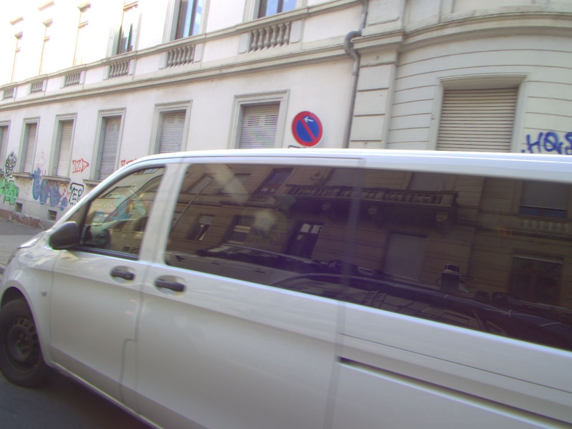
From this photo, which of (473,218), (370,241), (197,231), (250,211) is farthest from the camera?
(197,231)

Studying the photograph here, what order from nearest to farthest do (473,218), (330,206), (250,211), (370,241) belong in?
(473,218)
(370,241)
(330,206)
(250,211)

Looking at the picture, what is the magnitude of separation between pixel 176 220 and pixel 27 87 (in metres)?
16.1

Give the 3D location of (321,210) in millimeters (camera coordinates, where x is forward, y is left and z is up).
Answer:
(1697, -171, 20)

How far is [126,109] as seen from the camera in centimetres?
994

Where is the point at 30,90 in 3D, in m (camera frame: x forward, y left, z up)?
(13.98, 9.62, 4.47)

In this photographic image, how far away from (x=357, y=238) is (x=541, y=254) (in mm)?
602

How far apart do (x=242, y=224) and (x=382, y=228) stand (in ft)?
2.25

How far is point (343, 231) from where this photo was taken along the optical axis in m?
1.38

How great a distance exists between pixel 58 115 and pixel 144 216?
1262 cm

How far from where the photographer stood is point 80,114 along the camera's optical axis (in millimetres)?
11467

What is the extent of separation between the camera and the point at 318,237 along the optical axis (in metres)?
1.47

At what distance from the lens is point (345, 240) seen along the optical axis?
1405mm

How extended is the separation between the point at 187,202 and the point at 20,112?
1609 centimetres

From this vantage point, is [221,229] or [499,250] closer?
[499,250]

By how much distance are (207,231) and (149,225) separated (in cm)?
54

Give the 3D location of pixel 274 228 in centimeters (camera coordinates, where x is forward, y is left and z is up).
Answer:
(160, 5, -6)

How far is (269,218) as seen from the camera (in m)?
1.67

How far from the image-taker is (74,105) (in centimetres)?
1176

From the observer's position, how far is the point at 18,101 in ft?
47.6

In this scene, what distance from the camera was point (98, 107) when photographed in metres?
10.8

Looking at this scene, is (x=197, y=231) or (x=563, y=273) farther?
(x=197, y=231)
